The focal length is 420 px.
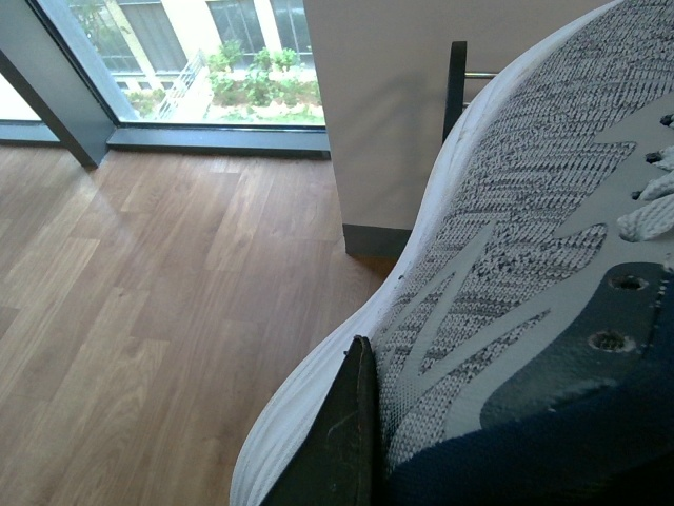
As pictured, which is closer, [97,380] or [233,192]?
[97,380]

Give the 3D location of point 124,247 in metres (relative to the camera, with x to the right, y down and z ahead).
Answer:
(-0.558, -0.029, 1.102)

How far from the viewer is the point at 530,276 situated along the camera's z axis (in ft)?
0.259

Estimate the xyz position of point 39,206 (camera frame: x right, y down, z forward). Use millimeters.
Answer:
(-893, -156, 1251)

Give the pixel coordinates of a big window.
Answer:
(212,54)

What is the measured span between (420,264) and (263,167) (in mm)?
1157

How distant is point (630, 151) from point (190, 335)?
92.4cm

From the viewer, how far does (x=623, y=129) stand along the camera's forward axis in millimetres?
98

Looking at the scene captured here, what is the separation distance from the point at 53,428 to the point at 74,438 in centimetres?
5.8

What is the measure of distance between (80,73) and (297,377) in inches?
58.05

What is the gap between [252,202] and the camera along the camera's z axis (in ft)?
3.705

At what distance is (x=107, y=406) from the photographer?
0.843 metres

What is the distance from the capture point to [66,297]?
1027mm

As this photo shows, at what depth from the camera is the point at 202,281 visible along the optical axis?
0.994m

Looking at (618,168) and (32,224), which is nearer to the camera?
(618,168)

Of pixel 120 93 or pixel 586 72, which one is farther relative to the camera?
pixel 120 93

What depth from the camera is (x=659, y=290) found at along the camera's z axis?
65mm

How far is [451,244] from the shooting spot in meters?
0.100
